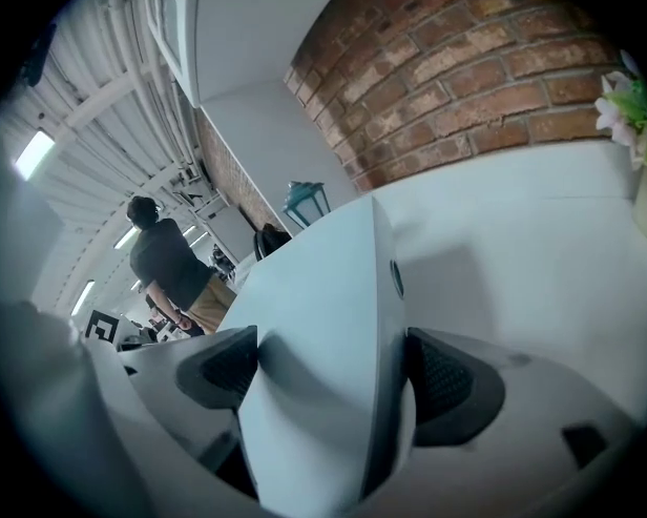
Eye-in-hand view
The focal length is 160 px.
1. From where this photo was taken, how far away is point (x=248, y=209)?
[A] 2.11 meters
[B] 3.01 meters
A
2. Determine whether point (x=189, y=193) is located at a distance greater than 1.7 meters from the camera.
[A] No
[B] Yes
B
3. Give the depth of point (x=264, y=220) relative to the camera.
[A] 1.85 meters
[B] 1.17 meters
A
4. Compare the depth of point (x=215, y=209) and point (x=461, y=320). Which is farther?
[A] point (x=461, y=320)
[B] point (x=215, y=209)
B
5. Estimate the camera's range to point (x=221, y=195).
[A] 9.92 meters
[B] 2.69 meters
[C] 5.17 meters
B
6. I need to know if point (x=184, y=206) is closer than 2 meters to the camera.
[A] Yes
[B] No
B
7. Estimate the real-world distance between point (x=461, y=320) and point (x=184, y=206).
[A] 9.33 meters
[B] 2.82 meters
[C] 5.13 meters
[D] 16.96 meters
C
